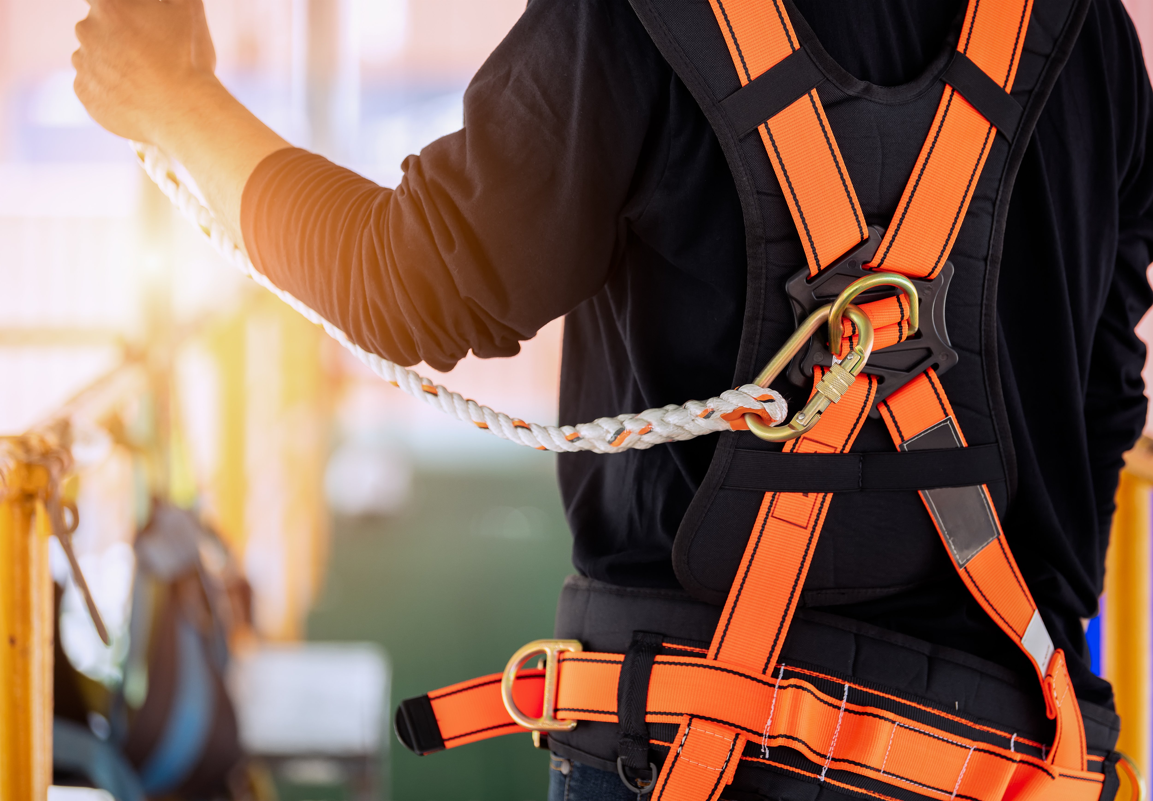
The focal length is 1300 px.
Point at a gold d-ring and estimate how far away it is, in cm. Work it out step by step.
Pixel: (549, 684)
Endpoints: (534, 730), (544, 640)
Apparent size = sqrt((544 - 534)^2 + (730 - 640)^2) = 91 px
Physical size: about 6.2 cm
Depth = focal length * physical size / apparent size = 1300 * 6.2 / 91 = 88.6 cm
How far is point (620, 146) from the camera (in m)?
0.76
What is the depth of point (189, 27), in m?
0.91
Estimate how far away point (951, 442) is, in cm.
82.4
